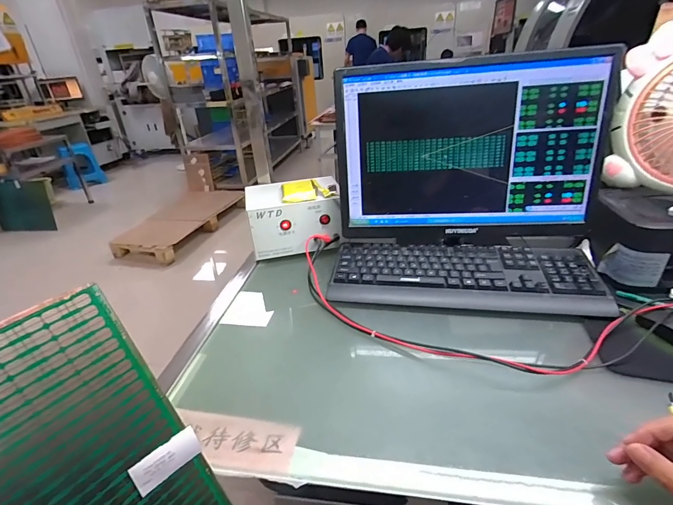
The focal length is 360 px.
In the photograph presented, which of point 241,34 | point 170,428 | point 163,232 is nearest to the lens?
point 170,428

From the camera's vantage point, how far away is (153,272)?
2.49 metres

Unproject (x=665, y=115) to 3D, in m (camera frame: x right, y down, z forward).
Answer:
(0.522, -0.218, 0.572)

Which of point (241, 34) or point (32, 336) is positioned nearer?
point (32, 336)

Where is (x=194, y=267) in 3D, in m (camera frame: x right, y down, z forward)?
(-1.069, 0.112, 2.709)

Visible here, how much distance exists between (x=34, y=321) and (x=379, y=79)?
559 mm

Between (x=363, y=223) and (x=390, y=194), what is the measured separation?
2.396 feet

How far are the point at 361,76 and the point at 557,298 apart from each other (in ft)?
1.54

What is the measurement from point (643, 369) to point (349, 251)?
1.491 feet

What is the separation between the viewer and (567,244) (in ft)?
2.26

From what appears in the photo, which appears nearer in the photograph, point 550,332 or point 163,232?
point 550,332

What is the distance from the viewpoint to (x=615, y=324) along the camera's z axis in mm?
491

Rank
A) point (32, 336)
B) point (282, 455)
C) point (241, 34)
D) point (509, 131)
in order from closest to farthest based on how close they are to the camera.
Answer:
point (32, 336) < point (282, 455) < point (509, 131) < point (241, 34)

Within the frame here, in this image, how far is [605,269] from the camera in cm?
59.7

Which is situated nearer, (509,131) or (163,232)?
(509,131)

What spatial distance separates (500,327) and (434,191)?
0.80 metres

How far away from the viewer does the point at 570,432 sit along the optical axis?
414 millimetres

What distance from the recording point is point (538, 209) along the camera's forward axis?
62.7cm

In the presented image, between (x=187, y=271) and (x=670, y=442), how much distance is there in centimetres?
274.3

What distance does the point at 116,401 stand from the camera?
300 mm

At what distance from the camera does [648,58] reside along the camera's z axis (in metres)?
0.57

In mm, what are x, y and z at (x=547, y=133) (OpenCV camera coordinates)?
(342, -193, 585)

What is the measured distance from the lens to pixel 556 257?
61.5 centimetres
